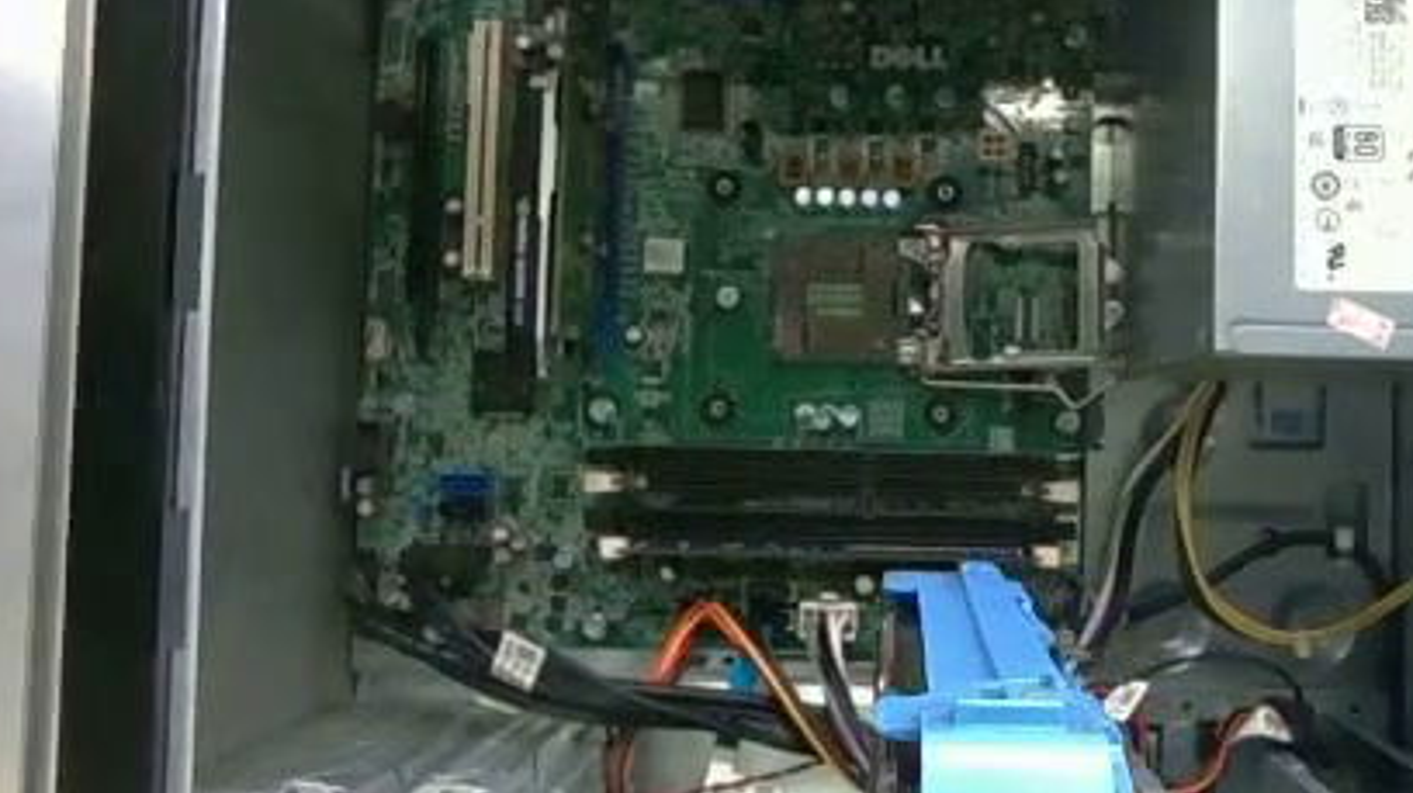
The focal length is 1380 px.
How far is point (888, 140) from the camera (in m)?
0.466
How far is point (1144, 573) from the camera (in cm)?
46.5
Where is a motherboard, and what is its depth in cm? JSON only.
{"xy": [739, 299], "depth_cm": 45.9}
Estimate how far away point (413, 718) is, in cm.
42.1
